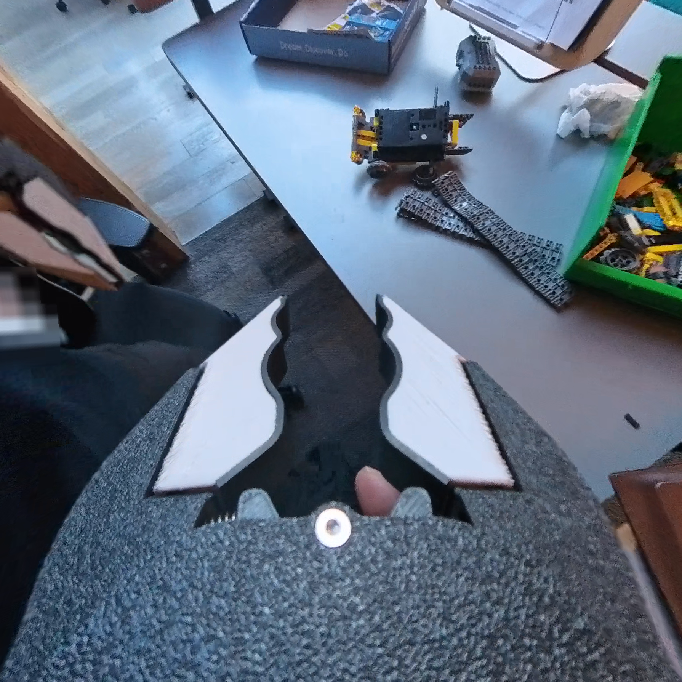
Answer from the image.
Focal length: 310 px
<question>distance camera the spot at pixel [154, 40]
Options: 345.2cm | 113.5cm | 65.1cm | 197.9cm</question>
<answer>197.9cm</answer>
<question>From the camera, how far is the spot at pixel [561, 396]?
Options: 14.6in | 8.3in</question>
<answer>14.6in</answer>
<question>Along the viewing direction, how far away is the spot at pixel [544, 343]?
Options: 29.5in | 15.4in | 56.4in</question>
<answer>15.4in</answer>
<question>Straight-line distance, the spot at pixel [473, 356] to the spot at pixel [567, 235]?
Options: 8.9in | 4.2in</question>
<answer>8.9in</answer>
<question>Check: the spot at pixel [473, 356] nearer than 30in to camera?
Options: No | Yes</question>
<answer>Yes</answer>
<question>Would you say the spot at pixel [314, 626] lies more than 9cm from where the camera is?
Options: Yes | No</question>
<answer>No</answer>
